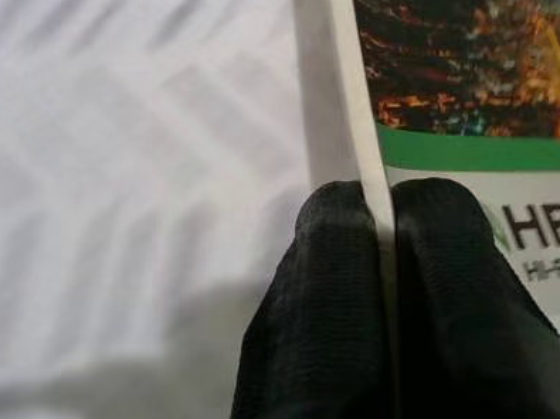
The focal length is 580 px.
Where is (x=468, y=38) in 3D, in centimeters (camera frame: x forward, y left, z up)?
(14.0, -4.8, 4.4)

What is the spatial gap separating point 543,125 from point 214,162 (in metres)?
0.078

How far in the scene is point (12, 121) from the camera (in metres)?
0.130

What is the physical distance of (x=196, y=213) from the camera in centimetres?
12.9

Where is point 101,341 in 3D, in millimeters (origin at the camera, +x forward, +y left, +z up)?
(123, 36, -27)

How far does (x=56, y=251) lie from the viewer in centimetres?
12.5

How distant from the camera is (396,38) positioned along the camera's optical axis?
0.141 m

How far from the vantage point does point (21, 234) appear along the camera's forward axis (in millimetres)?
125

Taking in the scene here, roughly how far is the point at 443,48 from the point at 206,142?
0.208 feet

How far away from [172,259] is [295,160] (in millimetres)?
35

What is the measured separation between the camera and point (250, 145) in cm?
13.3

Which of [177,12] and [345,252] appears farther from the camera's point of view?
[177,12]

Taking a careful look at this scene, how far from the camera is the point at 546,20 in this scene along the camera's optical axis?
0.468 feet

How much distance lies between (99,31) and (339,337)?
0.345 ft

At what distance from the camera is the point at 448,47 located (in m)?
0.139

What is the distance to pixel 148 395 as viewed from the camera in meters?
0.122

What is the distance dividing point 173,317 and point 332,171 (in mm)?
46

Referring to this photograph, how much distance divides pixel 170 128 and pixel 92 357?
0.167 ft

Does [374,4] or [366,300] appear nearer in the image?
[366,300]

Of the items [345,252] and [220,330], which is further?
[220,330]

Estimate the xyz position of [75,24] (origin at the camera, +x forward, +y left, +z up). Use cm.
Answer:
(13.6, 4.8, 4.4)
